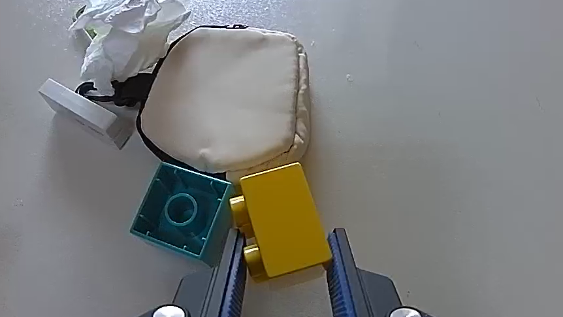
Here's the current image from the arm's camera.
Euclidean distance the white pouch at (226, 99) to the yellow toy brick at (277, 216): 79 millimetres
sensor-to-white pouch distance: 176 millimetres
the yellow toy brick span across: 23 millimetres
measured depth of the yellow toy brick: 113 millimetres
